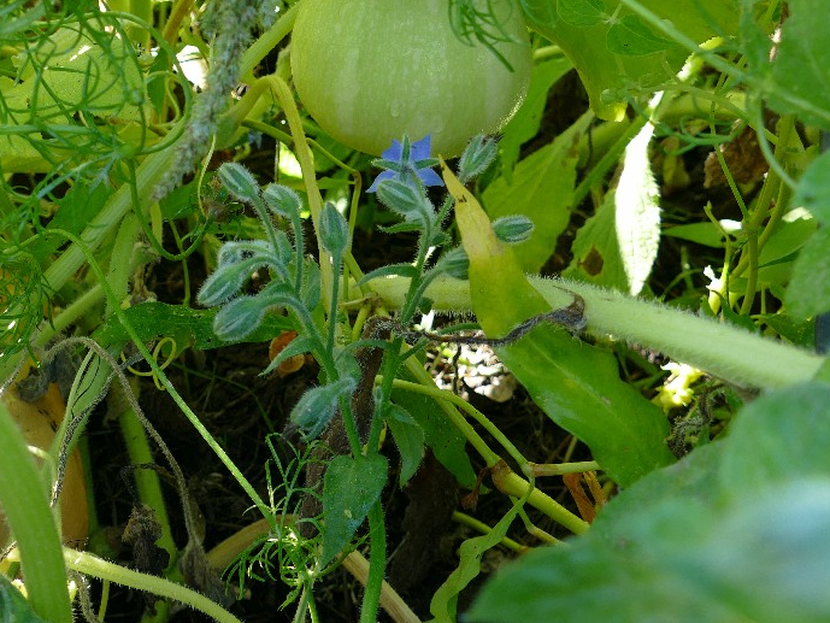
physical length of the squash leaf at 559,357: 17.7 cm
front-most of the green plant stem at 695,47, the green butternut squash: the green plant stem
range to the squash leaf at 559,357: 85.0 cm
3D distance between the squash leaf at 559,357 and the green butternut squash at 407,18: 22.6 cm
